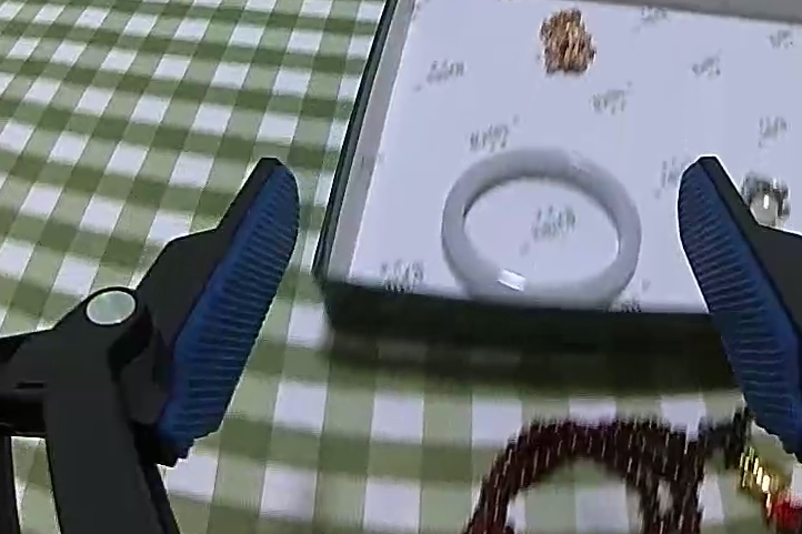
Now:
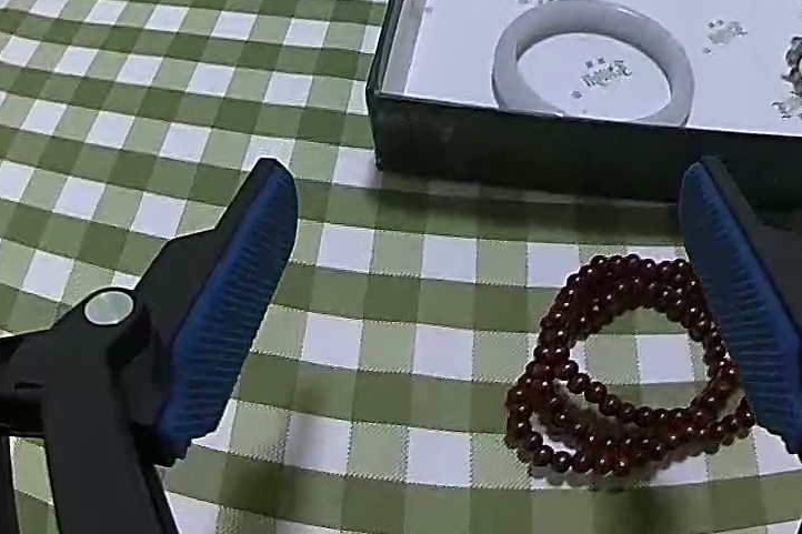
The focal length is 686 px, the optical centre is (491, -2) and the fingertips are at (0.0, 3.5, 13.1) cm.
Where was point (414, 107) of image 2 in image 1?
[363, 270]
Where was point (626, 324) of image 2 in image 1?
[566, 480]
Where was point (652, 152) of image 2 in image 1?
[592, 315]
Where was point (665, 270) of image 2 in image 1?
[603, 432]
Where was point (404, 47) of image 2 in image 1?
[355, 202]
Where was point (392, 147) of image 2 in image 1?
[342, 306]
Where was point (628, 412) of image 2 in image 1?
out of view
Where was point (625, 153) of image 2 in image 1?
[567, 315]
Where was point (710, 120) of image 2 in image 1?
[654, 276]
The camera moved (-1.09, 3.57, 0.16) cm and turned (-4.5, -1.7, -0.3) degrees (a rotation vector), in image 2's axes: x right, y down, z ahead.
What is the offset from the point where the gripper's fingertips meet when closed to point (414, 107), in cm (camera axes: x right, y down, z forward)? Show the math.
In image 1: (363, 270)
Lens distortion: too large to triangulate
Depth by eye ≈ 17.5 cm
Right of the camera = (x - centre x) * depth / focal length = (414 - 491) * 17.5 / 686 = -2.0 cm
Down from the camera = (y - centre y) * depth / focal length = (107 - (-2)) * 17.5 / 686 = 2.8 cm
Offset = (right, down, depth) - fingertips = (-2.0, 2.8, 17.5) - (0.0, 3.5, 13.1) = (-2.0, -0.7, 4.4) cm
Between the fingers? no
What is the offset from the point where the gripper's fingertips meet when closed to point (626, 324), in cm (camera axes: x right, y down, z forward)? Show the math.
In image 1: (566, 480)
Lens distortion: too large to triangulate
Depth by eye ≈ 16.5 cm
Right of the camera ≈ 3.6 cm
Down from the camera ≈ 8.7 cm
Offset = (right, down, depth) - fingertips = (3.6, 8.7, 16.5) - (0.0, 3.5, 13.1) = (3.6, 5.2, 3.4) cm
Between the fingers? no
